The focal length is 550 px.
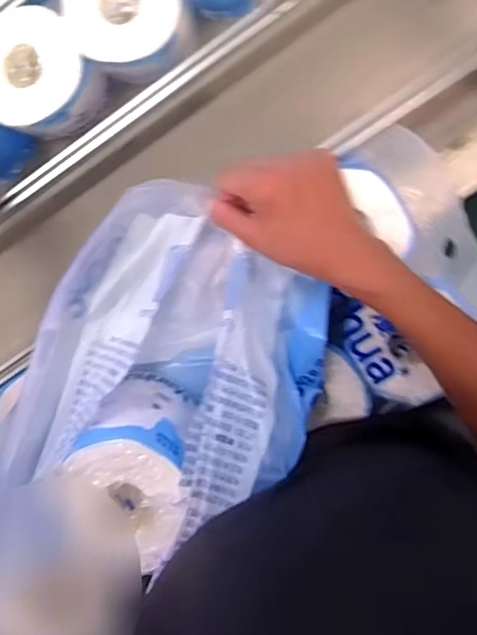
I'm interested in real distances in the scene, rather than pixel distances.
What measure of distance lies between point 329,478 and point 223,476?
3.63 inches

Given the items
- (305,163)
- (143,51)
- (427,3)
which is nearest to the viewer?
(305,163)

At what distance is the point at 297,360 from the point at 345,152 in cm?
17.9

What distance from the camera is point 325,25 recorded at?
543 millimetres

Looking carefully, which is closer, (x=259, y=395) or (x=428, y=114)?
(x=259, y=395)

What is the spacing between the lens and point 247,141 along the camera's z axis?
620 millimetres

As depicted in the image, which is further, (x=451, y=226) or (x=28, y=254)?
(x=28, y=254)

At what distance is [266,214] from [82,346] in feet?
0.650

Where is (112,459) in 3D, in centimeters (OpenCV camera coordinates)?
(-9.4, 10.1, 42.0)

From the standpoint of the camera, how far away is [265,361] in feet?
1.506

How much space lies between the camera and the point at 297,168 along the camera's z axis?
1.339 feet

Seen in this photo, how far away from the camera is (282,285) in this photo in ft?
1.528

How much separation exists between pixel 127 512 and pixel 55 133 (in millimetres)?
366

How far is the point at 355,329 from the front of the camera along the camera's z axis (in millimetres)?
510

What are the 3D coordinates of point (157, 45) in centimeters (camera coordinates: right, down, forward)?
(-7.4, -25.4, 47.3)

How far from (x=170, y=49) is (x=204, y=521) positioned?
41.2 centimetres

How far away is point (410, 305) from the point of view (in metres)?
0.441

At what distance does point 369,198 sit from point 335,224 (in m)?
0.063

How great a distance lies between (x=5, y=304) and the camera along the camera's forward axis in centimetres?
66.1

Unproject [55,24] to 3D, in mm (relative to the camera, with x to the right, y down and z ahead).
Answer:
(-173, -278, 466)

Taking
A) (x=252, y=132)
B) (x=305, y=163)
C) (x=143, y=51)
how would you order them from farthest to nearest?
(x=252, y=132) → (x=143, y=51) → (x=305, y=163)

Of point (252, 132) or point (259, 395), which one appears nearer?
point (259, 395)

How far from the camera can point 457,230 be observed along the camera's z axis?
560 millimetres
